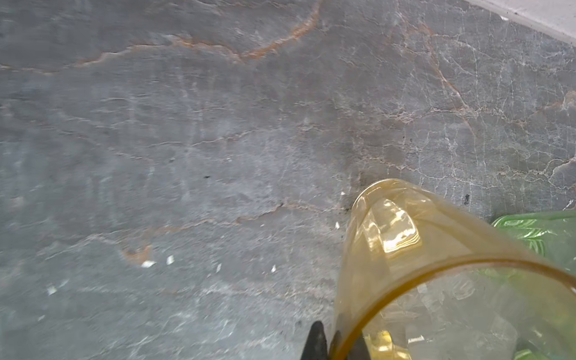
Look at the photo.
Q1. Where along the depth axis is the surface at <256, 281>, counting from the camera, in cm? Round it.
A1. 22 centimeters, roughly.

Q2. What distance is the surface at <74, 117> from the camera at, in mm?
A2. 227 millimeters from the camera.

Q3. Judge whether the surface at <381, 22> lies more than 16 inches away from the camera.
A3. no

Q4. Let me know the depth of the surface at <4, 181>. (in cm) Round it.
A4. Looks like 22 centimeters.

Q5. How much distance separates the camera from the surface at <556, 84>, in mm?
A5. That's 243 millimeters.

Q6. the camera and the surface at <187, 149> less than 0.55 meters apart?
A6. yes

